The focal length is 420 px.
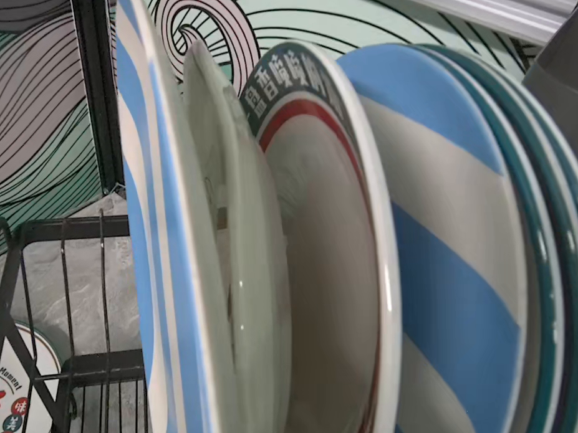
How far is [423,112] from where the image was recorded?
5.87 inches

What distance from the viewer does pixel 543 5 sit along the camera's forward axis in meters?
0.265

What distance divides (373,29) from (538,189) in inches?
10.45

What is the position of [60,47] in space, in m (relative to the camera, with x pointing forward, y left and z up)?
(0.516, 0.297, 0.205)

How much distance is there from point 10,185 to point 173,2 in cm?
32.6

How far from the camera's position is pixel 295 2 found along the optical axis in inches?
15.03

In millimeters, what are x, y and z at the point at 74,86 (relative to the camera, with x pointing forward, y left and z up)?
(558, 301, 170)

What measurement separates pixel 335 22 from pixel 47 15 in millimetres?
359

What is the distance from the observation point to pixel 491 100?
13.5cm

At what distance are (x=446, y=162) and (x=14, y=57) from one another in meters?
0.531

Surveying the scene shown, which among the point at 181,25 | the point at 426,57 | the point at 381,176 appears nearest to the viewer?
the point at 381,176

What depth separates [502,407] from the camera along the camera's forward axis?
0.383ft

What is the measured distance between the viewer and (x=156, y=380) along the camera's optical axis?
0.181 m

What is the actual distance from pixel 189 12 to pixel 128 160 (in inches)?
13.48

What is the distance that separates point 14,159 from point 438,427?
0.592 m

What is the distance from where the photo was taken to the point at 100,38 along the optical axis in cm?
53.7

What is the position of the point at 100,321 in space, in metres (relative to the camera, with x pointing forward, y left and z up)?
(0.481, 0.230, -0.120)

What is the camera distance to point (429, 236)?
141 mm

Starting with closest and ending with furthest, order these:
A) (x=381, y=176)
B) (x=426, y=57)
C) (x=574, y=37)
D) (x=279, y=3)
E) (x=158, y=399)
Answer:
(x=381, y=176) → (x=426, y=57) → (x=158, y=399) → (x=574, y=37) → (x=279, y=3)

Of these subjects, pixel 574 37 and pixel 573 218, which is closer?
pixel 573 218

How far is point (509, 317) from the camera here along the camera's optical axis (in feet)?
0.387

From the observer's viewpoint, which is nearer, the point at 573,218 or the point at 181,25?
the point at 573,218

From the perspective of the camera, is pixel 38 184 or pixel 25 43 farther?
pixel 38 184
